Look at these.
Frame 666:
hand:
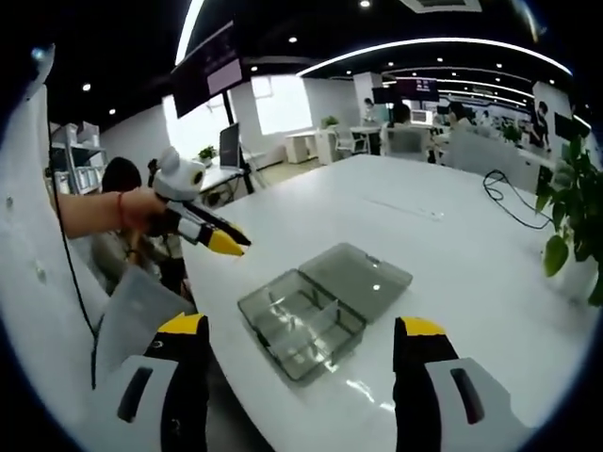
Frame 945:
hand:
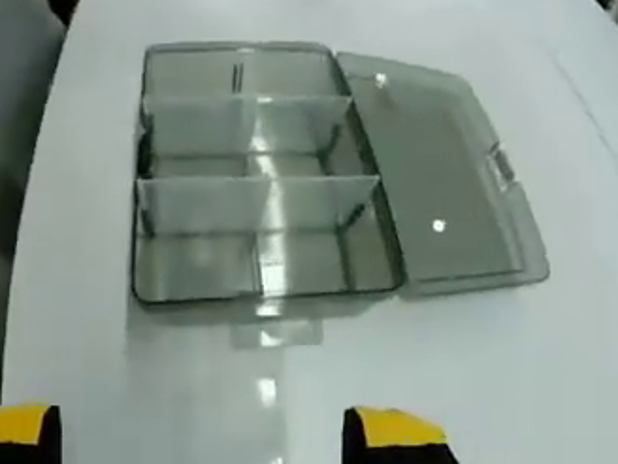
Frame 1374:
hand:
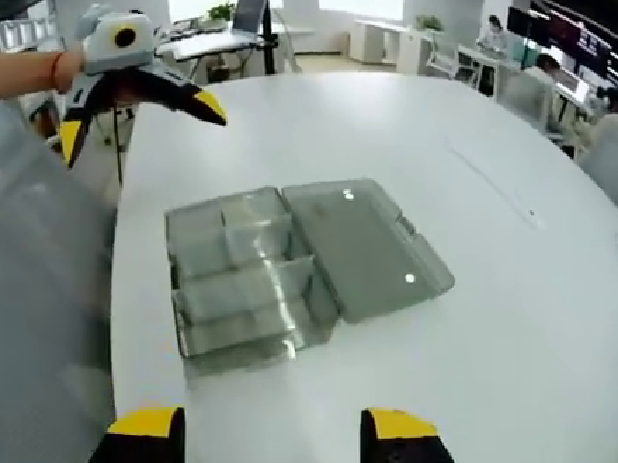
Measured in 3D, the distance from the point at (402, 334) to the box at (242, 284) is 0.14 m.
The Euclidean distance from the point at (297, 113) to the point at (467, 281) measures 0.44 m.
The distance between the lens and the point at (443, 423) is 0.18 m.
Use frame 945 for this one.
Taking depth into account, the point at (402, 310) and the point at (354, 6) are 0.30 m apart.
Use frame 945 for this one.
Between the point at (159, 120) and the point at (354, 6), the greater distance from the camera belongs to the point at (354, 6).
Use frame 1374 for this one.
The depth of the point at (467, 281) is 0.28 m.
